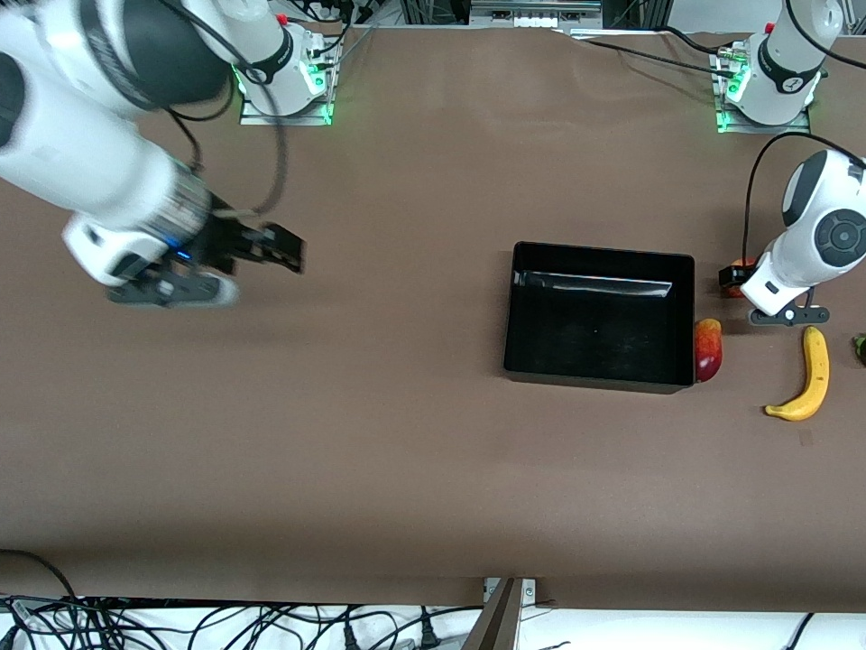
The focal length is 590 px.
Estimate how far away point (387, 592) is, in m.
0.965
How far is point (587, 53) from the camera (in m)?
1.281
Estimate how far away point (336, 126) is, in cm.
124.8
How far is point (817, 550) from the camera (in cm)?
98.6
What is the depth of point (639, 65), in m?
1.305
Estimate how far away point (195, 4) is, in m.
0.463
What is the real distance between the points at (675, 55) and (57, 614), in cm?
156.8
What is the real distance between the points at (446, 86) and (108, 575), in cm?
110.9
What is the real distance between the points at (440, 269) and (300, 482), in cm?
46.1
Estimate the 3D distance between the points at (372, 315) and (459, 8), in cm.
172.9
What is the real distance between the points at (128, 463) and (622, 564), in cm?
87.2
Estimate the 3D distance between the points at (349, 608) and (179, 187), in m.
0.728
